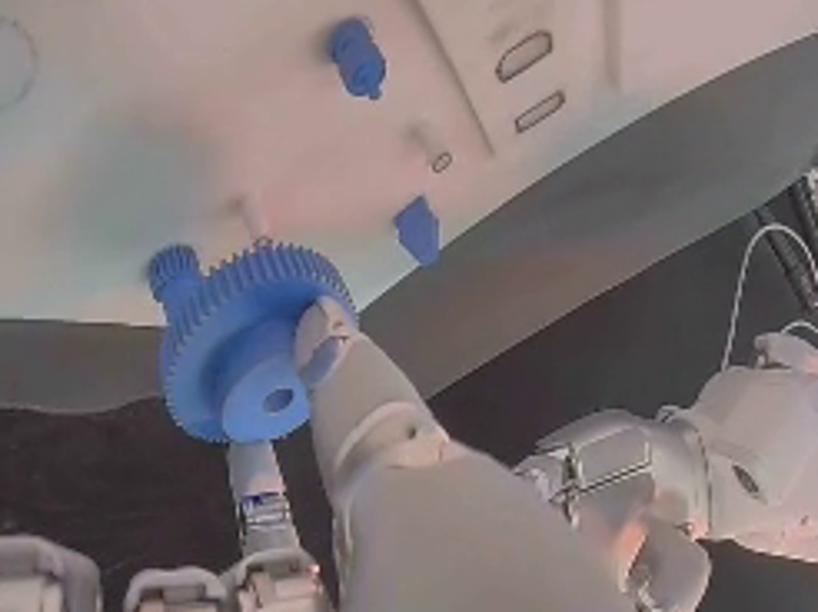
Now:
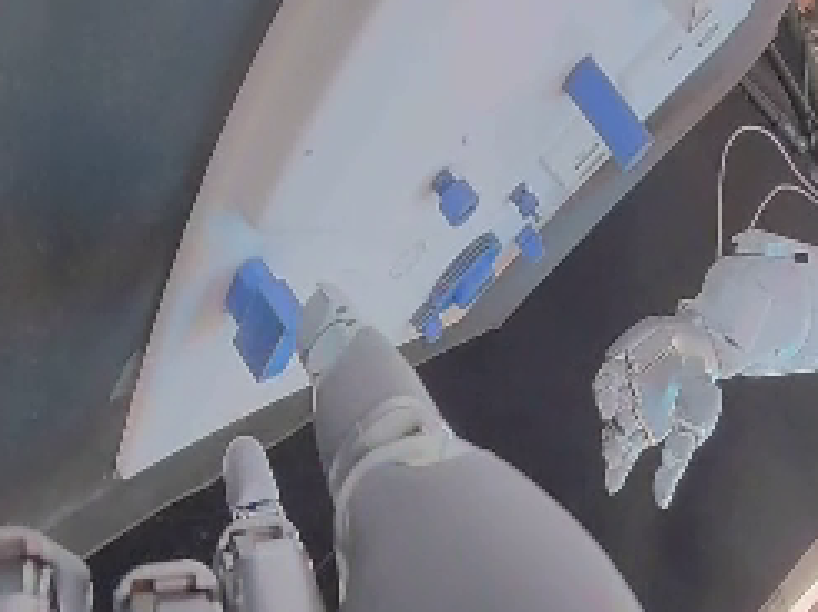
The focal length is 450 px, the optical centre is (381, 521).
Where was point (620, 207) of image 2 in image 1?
[594, 308]
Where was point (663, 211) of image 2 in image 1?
[644, 328]
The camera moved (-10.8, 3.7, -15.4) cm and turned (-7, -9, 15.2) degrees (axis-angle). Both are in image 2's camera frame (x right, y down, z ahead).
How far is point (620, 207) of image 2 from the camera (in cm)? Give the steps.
Same point in image 1: (594, 308)
Lens distortion: too large to triangulate
Estimated depth ≈ 67.8 cm
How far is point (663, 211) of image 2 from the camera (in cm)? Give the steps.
Same point in image 1: (644, 328)
Lens distortion: too large to triangulate
Estimated depth ≈ 65.0 cm
